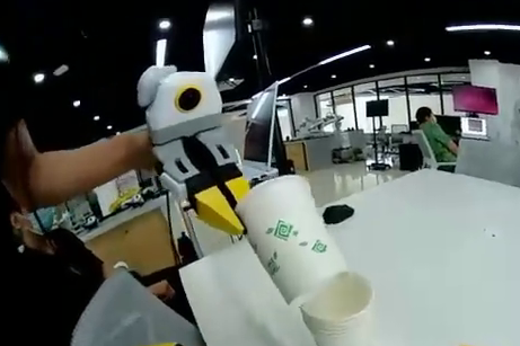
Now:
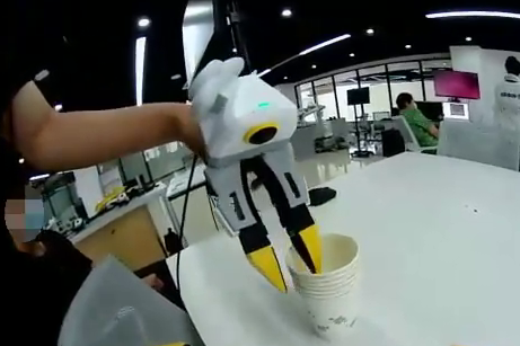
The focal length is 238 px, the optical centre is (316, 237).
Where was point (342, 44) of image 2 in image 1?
[362, 55]
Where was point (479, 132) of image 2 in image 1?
[498, 151]
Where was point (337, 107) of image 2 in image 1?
[356, 118]
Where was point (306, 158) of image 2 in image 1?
[323, 168]
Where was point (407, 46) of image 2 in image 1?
[426, 59]
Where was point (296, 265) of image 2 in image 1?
moved
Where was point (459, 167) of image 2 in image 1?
[477, 186]
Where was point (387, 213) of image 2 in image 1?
[404, 234]
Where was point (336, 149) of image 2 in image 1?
[353, 160]
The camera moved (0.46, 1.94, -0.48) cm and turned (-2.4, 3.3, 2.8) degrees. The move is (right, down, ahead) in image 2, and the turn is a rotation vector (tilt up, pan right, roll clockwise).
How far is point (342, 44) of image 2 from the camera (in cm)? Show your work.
Same point in image 1: (362, 55)
Lens distortion: too large to triangulate
Depth by eye ~ 389.8 cm
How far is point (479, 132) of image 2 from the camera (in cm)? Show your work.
Same point in image 1: (498, 151)
Lens distortion: too large to triangulate
Depth by eye ~ 85.2 cm
